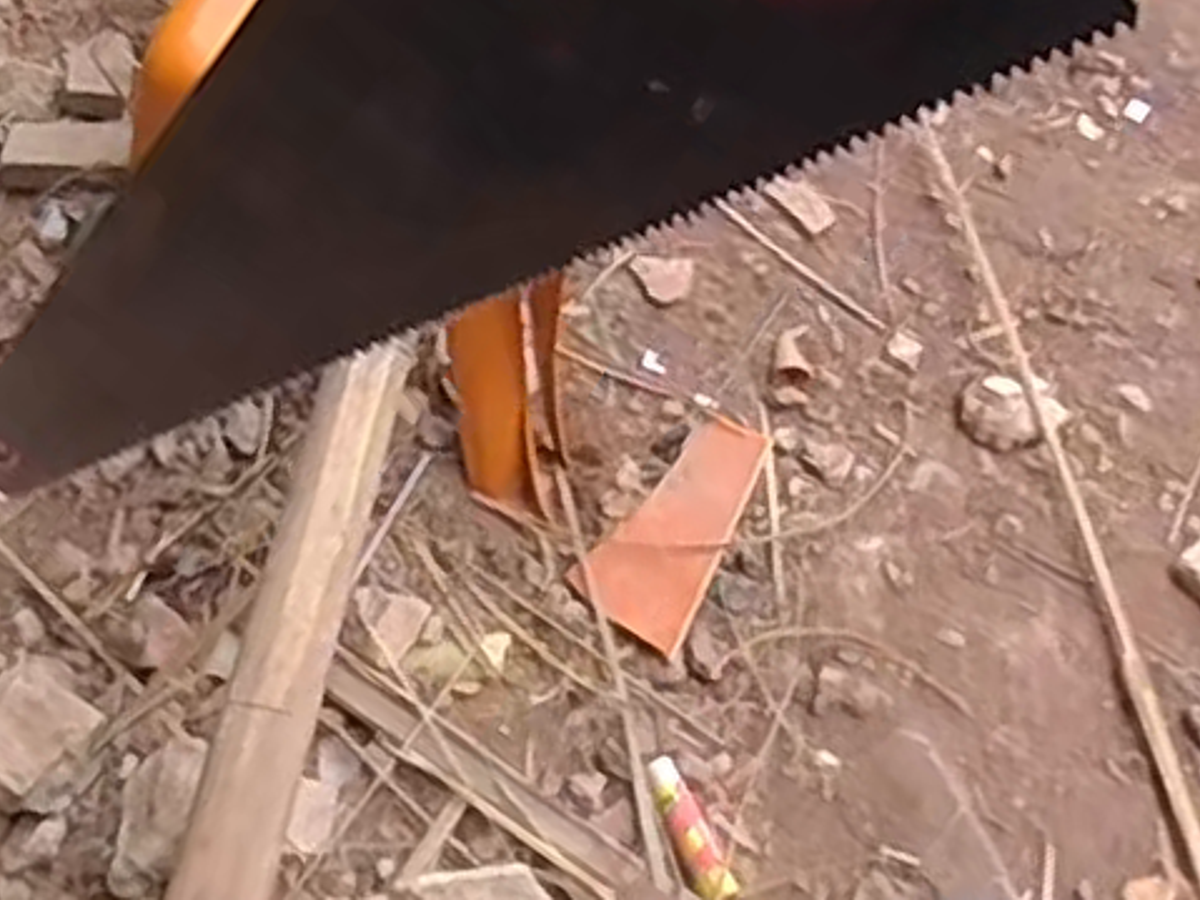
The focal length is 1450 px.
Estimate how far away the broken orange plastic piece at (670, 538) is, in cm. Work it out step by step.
Opposite edges: (719, 417), (619, 629)
Physical size: about 13.8 cm
Apparent size = sqrt((719 - 619)^2 + (629 - 417)^2) = 234 px
Distance from the camera = focal length * physical size / apparent size = 1450 * 13.8 / 234 = 85.5 cm
